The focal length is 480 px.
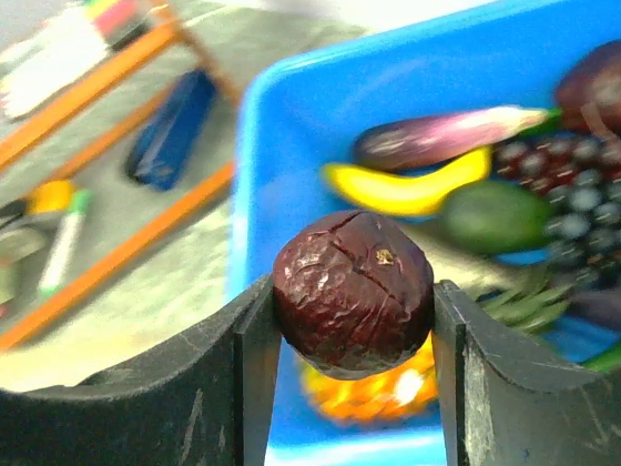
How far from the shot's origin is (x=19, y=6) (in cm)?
70.0

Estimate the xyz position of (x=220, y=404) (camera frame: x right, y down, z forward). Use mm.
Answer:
(-15, 30, 87)

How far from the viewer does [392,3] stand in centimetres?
51.7

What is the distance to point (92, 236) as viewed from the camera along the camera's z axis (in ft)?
1.930

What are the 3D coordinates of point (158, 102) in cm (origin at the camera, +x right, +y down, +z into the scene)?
(-18.3, -15.9, 61.5)

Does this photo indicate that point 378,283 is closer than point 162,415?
No

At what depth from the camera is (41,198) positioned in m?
0.595

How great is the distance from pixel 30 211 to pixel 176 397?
60.1 cm

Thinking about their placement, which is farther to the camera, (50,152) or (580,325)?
(50,152)

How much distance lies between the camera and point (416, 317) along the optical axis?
130 millimetres

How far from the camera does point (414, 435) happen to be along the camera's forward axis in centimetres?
25.0

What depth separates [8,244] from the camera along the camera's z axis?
58.4 centimetres

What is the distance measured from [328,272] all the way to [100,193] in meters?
0.544

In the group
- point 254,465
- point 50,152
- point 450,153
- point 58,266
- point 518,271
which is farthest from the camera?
point 50,152

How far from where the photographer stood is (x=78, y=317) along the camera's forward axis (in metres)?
0.552

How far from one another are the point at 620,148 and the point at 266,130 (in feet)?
0.890

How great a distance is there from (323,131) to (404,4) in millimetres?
190

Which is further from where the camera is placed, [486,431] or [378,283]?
[378,283]

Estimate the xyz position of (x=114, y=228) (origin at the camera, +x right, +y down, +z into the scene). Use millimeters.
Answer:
(-219, -6, 581)

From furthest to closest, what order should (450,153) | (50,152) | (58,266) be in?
(50,152) → (58,266) → (450,153)

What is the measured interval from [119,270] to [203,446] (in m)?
0.509

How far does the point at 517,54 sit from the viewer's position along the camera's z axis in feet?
1.186

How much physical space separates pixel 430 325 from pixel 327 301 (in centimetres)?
3.2
